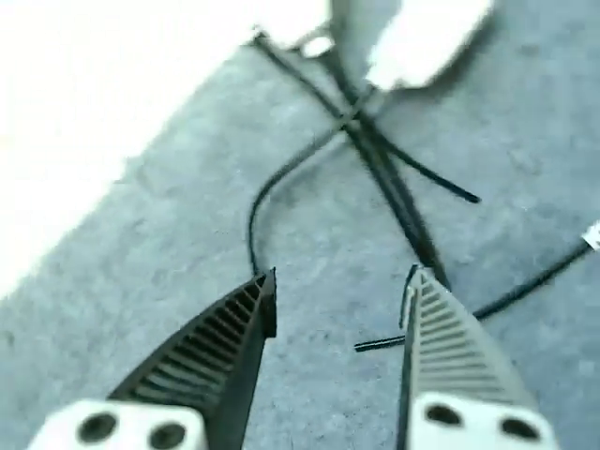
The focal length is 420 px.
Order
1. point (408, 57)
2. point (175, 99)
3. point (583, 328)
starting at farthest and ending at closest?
point (583, 328), point (175, 99), point (408, 57)

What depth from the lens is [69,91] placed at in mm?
193

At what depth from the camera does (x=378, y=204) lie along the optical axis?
20.3cm

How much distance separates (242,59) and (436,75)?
0.274 ft

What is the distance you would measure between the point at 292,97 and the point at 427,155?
2.62 inches

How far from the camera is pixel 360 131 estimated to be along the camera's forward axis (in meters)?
0.191

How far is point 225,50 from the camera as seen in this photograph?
183 millimetres

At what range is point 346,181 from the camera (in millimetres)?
200

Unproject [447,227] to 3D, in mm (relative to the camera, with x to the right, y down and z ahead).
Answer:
(71, 1, 205)

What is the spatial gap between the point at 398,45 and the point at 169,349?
141 mm

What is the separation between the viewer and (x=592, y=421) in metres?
0.238

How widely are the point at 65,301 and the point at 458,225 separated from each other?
21.1 cm

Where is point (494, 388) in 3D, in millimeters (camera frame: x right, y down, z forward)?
(38, 31, 82)

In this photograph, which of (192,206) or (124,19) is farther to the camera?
(192,206)

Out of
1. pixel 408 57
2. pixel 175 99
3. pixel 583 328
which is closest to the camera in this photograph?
pixel 408 57

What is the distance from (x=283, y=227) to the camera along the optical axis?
0.210 metres

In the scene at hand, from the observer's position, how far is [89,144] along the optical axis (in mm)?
201

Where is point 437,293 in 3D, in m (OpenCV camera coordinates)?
(0.037, 0.018, 0.114)

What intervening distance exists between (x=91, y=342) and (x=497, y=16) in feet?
0.847

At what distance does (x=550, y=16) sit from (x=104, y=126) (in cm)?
19.8

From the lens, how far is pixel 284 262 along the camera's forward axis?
216 millimetres

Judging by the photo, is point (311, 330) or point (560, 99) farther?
point (311, 330)
